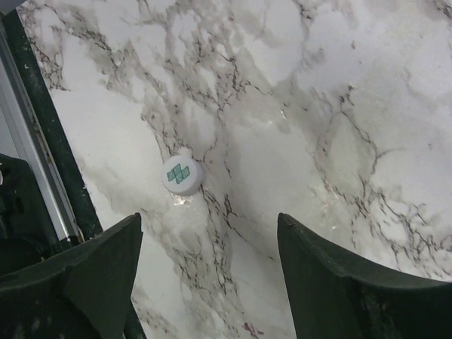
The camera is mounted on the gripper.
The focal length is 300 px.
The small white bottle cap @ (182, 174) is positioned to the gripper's left.
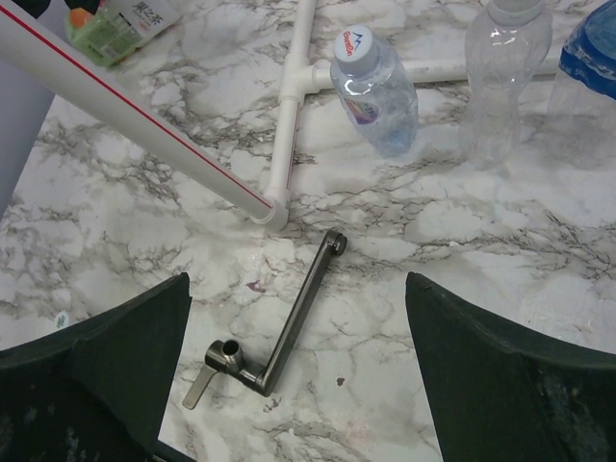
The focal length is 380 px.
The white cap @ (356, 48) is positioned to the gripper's right.
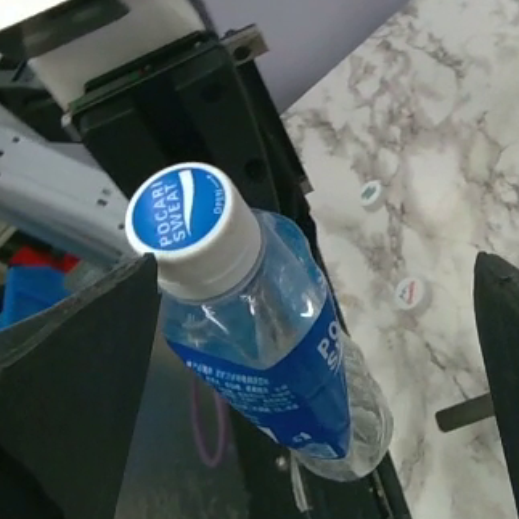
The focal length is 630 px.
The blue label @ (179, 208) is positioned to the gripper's left.
